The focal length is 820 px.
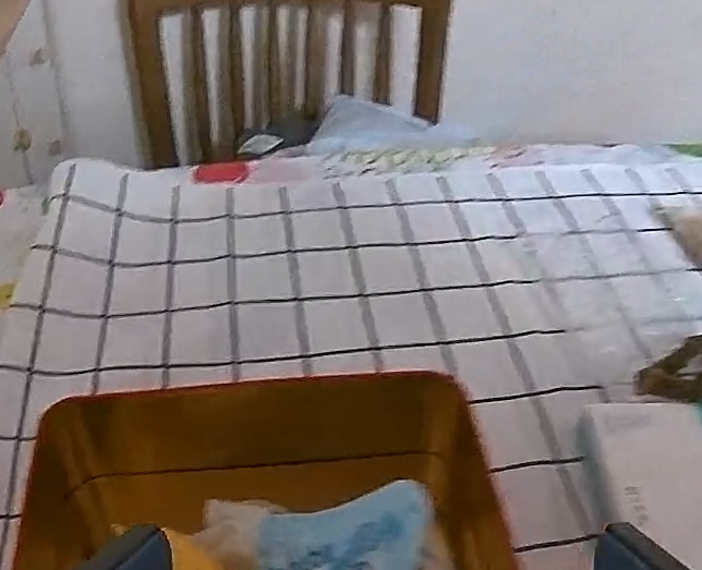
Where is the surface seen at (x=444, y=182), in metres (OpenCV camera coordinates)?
(0.067, -0.074, 0.586)

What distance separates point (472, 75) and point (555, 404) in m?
0.986

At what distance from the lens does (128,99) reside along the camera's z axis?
3.962ft

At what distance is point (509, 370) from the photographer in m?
0.432

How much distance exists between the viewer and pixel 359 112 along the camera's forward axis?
3.619 feet

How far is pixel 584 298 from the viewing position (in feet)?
1.577

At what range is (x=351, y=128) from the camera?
1.058 meters

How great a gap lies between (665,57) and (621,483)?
3.945ft

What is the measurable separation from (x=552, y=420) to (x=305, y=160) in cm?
29.6

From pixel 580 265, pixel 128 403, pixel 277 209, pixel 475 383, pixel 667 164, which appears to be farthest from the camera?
pixel 667 164

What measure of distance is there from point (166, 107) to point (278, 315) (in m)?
0.789

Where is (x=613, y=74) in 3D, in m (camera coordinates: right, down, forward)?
(0.455, -0.374, 1.350)

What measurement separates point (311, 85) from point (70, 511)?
92.0cm

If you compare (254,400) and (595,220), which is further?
(595,220)

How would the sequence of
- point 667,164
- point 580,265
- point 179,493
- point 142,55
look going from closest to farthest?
point 179,493, point 580,265, point 667,164, point 142,55

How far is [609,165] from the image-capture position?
0.612 metres

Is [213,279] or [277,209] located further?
[277,209]

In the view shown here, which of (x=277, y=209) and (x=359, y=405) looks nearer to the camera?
(x=359, y=405)

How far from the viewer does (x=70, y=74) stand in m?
1.160

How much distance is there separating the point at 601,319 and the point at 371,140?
0.618 m

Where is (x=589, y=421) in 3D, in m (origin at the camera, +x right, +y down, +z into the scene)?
(0.114, 0.065, 0.377)

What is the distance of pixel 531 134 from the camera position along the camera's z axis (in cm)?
139.2

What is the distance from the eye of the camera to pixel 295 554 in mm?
287
